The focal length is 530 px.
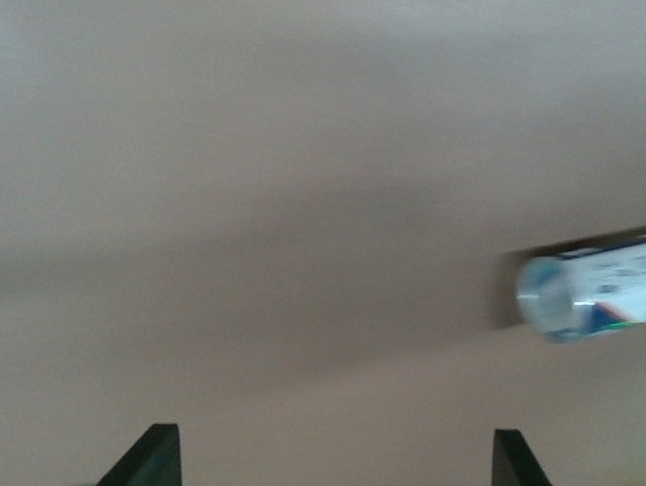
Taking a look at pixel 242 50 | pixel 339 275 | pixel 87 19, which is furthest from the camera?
pixel 339 275

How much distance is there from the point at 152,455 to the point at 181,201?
0.24 meters

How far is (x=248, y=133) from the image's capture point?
1.163ft

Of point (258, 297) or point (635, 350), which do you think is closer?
point (258, 297)

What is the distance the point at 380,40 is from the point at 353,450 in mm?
341

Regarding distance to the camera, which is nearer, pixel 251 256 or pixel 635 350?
pixel 251 256

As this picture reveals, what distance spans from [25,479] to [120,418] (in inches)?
3.00

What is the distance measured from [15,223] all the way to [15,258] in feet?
0.07

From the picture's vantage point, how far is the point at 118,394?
0.39 meters

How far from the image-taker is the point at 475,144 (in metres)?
0.40

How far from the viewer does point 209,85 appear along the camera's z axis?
0.34m

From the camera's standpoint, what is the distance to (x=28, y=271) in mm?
345

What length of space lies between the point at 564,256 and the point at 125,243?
0.35 meters

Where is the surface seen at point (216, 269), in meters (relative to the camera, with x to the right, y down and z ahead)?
(-0.074, 0.019, 0.379)

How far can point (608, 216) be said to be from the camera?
18.41 inches

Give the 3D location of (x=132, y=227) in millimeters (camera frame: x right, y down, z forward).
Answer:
(-122, -10, 354)

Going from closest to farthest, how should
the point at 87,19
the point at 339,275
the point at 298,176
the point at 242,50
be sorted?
the point at 87,19 < the point at 242,50 < the point at 298,176 < the point at 339,275

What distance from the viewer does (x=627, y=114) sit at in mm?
437

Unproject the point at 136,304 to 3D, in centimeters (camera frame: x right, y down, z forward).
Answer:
(-12.6, 4.2, 37.1)

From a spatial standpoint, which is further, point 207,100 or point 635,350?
point 635,350

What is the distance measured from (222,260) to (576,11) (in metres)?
0.32

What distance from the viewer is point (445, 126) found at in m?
0.39

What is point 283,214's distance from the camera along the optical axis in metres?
0.38
